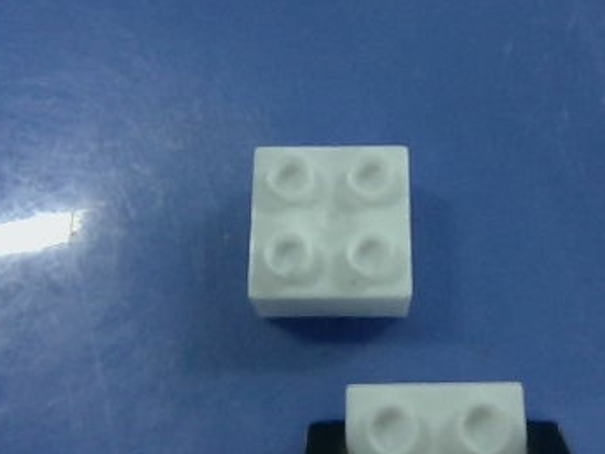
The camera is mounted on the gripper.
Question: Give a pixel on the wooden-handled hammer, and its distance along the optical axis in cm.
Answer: Wooden-handled hammer not found.

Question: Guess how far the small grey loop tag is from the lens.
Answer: Not in frame.

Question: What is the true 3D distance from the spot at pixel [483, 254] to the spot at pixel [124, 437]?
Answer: 8.5 cm.

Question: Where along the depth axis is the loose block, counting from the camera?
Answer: 16.2 cm.

